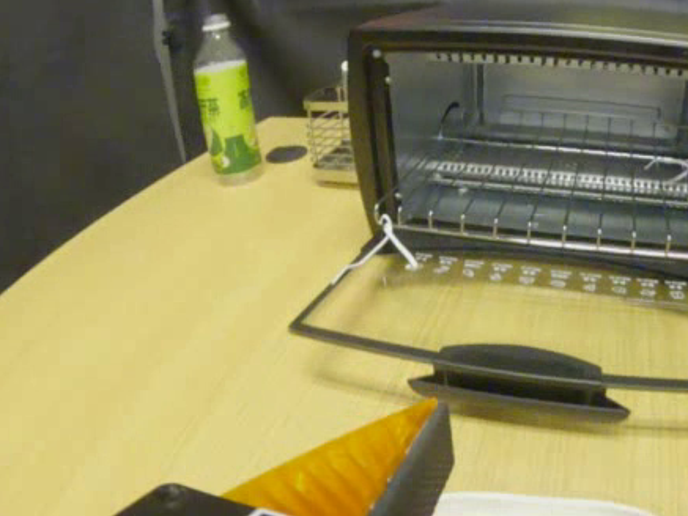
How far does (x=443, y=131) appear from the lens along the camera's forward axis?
1.448 ft

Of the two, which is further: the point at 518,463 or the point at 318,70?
the point at 318,70

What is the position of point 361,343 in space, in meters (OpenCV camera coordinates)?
(0.007, 0.049, 0.262)

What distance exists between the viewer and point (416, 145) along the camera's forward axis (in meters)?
0.38

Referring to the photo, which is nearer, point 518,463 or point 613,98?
point 518,463

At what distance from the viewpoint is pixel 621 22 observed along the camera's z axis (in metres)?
0.26

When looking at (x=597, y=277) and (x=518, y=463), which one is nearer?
(x=518, y=463)

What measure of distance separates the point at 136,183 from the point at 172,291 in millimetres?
573

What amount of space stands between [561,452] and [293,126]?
2.038ft

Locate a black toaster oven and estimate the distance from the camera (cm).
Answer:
[603, 139], 43.9 cm

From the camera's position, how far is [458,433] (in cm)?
25.4

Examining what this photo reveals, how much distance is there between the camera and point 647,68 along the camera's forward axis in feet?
0.74

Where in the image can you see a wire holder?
[328,134]

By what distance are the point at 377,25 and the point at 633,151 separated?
0.918ft

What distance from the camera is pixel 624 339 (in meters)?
0.28

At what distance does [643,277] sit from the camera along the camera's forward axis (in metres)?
0.32

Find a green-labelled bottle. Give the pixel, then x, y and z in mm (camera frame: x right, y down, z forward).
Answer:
[227, 103], at (-137, -177, 523)

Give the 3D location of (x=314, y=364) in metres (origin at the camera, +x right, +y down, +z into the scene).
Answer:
(-0.023, 0.075, 0.322)

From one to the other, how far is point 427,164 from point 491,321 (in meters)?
0.17

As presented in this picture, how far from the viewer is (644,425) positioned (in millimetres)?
222

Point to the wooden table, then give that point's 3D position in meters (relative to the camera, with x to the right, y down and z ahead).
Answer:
[155,343], at (-0.149, 0.072, 0.367)
